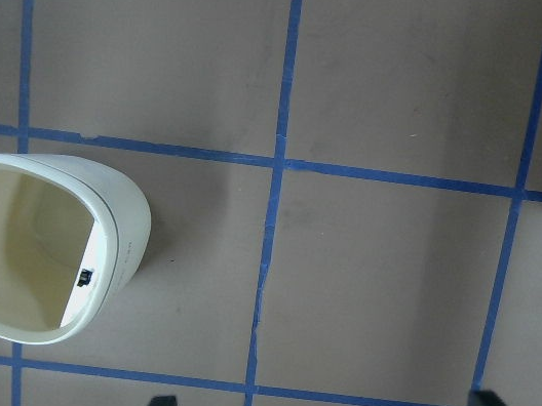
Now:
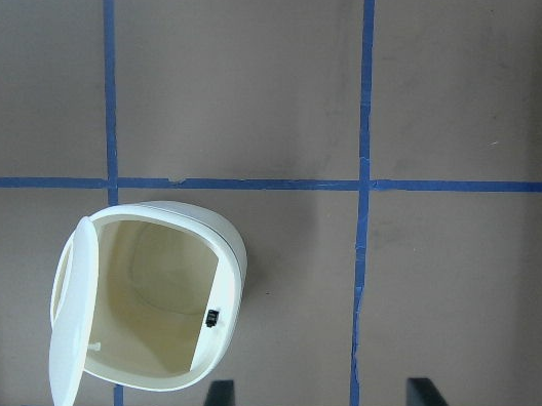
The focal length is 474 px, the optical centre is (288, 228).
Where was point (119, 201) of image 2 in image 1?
[28, 151]
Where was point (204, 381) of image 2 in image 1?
[103, 341]
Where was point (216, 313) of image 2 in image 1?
[89, 273]
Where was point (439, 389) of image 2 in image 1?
[335, 372]
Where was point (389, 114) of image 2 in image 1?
[310, 93]
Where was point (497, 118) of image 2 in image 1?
[418, 110]
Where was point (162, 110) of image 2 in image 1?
[79, 62]
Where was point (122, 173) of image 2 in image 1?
[33, 123]
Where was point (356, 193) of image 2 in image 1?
[270, 170]
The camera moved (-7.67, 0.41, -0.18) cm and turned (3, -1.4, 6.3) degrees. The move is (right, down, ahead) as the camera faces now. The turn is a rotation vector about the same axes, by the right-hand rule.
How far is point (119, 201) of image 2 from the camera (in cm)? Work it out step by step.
Match in image 1: (28, 151)
Lens distortion: small
With the camera's turn undone = (28, 151) rotated by (-3, 1.4, -6.3) degrees = (39, 205)
Disparity in x = 39 - 119 = -80 px
Pixels from centre = 39 - 288 = -249 px
Depth = (focal length * move right - pixels from centre * move ahead) / disparity = (474 * (-7.67) - (-249) * (-0.18)) / (-80) = (-3635.58 - 44.82) / (-80) = -3680.4 / (-80) = 46.0 cm
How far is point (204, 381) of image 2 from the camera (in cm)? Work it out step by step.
Match in image 1: (103, 341)
Lens distortion: small
With the camera's turn undone = (103, 341) rotated by (-3, 1.4, -6.3) degrees = (128, 386)
Disparity in x = 128 - 204 = -76 px
Pixels from centre = 128 - 288 = -160 px
Depth = (focal length * move right - pixels from centre * move ahead) / disparity = (474 * (-7.67) - (-160) * (-0.18)) / (-76) = (-3635.58 - 28.8) / (-76) = -3664.38 / (-76) = 48.2 cm
